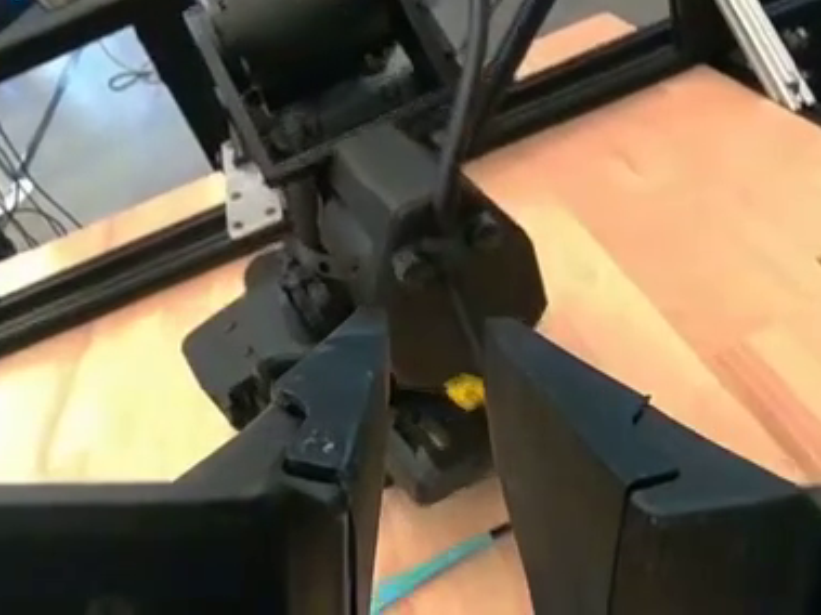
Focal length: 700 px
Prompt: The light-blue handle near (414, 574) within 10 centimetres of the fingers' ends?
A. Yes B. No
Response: B.

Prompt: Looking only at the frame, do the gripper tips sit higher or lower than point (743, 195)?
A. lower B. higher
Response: A.

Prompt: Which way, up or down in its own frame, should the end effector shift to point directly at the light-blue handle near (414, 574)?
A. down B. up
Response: A.

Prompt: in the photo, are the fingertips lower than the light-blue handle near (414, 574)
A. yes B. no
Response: B.

